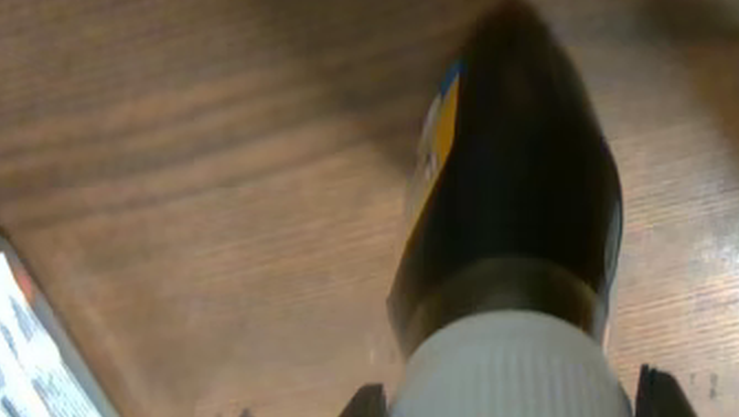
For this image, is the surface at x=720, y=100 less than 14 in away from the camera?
yes
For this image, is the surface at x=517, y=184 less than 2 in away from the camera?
no
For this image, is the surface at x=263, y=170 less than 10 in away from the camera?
yes
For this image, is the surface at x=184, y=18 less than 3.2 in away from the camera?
no
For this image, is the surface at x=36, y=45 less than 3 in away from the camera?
no
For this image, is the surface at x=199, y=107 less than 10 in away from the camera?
yes
